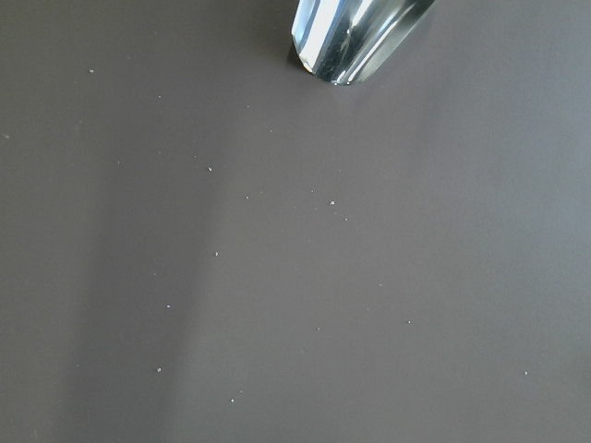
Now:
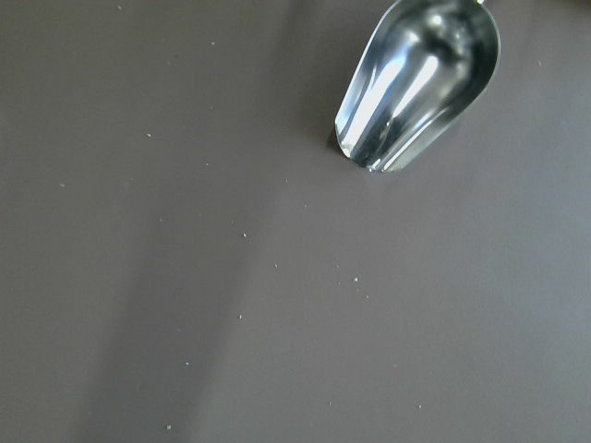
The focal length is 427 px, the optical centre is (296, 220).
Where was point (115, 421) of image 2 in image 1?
[105, 372]
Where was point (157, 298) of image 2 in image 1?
[121, 244]
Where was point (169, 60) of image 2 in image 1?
out of view
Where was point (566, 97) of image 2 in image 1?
out of view
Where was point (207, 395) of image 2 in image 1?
[193, 333]
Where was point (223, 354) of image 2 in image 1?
[201, 291]
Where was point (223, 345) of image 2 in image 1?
[201, 281]
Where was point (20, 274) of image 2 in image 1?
out of view
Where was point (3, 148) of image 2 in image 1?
out of view
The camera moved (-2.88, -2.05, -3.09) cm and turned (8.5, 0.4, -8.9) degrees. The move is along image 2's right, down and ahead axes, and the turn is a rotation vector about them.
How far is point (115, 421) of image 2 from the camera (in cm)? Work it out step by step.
In image 1: (105, 372)
Lens distortion: small
Without the rotation = (105, 372) rotated by (-8.5, -0.4, 8.9) degrees = (62, 414)
Parallax in x = 62 - 115 = -53 px
Pixels from centre = 62 - 296 = -234 px
Depth = (focal length * move right - pixels from centre * move ahead) / parallax = (427 * (-2.88) - (-234) * (-3.09)) / (-53) = (-1229.76 - 723.06) / (-53) = -1952.82 / (-53) = 36.8 cm
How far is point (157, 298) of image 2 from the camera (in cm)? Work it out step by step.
In image 1: (121, 244)
Lens distortion: small
Without the rotation = (121, 244) rotated by (-8.5, -0.4, 8.9) degrees = (108, 280)
Parallax in x = 108 - 157 = -49 px
Pixels from centre = 108 - 296 = -188 px
Depth = (focal length * move right - pixels from centre * move ahead) / parallax = (427 * (-2.88) - (-188) * (-3.09)) / (-49) = (-1229.76 - 580.92) / (-49) = -1810.68 / (-49) = 37.0 cm
